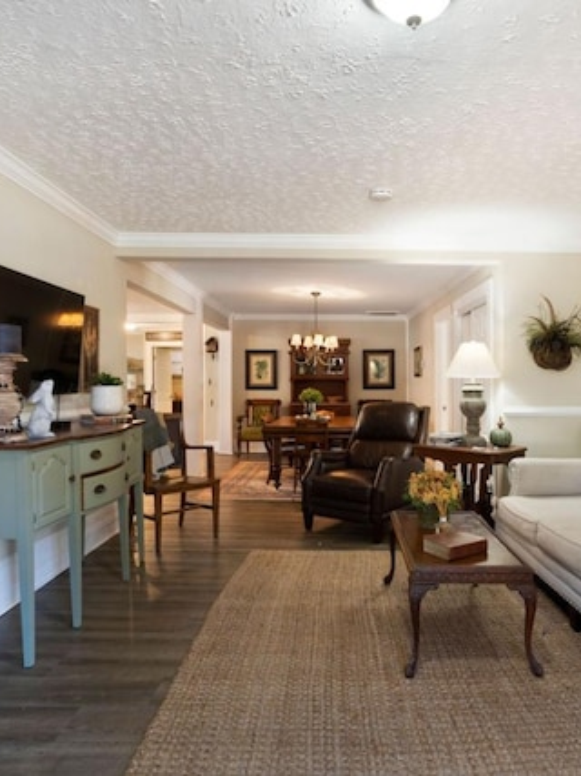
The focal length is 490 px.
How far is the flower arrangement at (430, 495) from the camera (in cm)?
233.0
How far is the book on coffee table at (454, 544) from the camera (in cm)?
212.8
